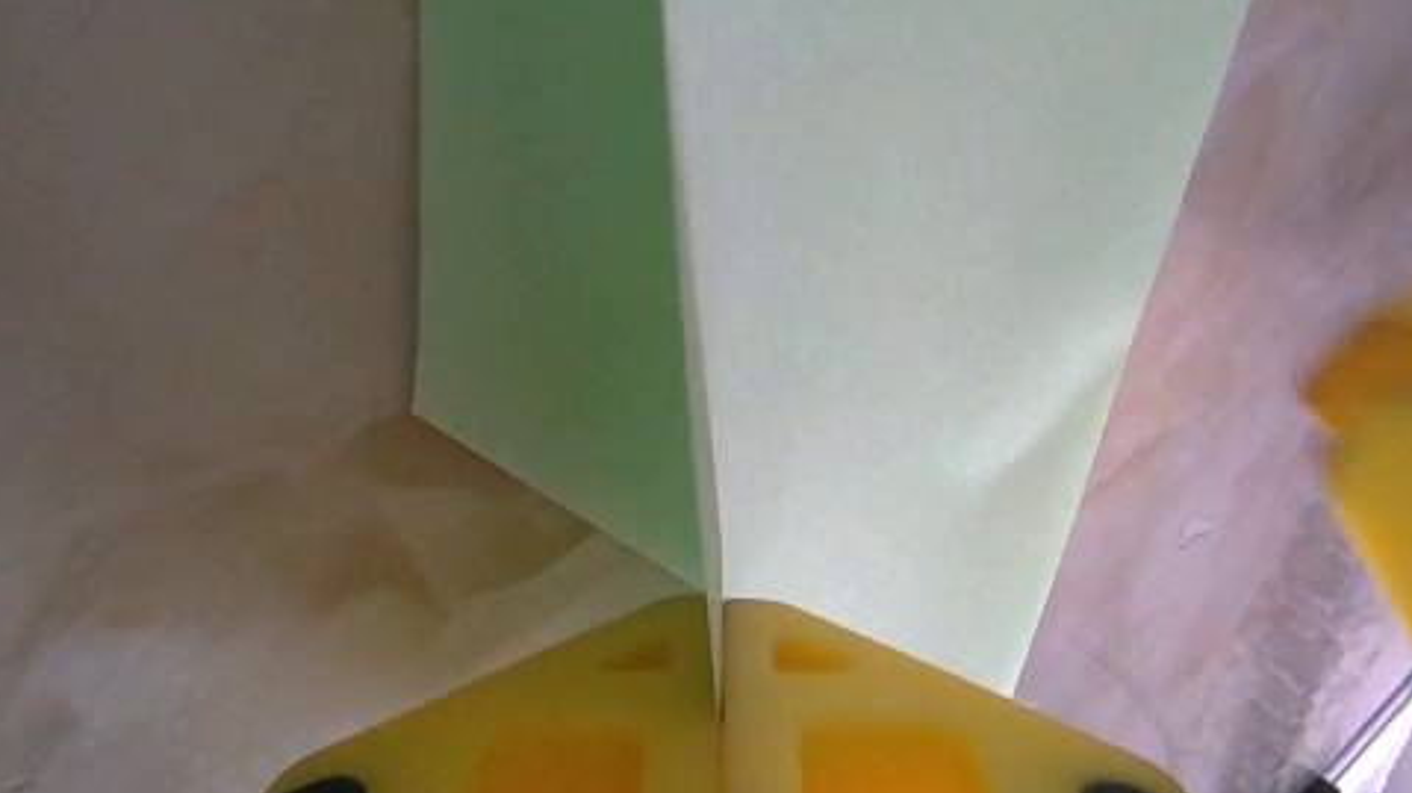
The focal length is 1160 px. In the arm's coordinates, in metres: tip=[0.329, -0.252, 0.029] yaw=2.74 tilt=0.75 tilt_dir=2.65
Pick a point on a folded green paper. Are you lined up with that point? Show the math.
Folded green paper: pixel (938, 51)
Where the gripper would land if lowered vertically: (617, 569)
Error right in the picture ≈ 0.033 m
Error up in the picture ≈ 0.041 m
Picture right, in the arm's axes = (cos(yaw), sin(yaw)) = (cos(2.74), sin(2.74)) = (-0.920, 0.391)
Picture up, in the arm's axes = (-sin(yaw), cos(yaw)) = (-0.391, -0.920)
Move = error right × picture right + error up × picture up = 0.033 × (-0.920, 0.391) + 0.041 × (-0.391, -0.920) = (-0.046, -0.025) m
New position = tip + move = (0.329, -0.252) + (-0.046, -0.025) = (0.283, -0.277) m
Length of the move = √((-0.046)² + (-0.025)²) = 0.052 m
Lined up (within 0.02 m)? 0.052 ≥ 0.02, so no
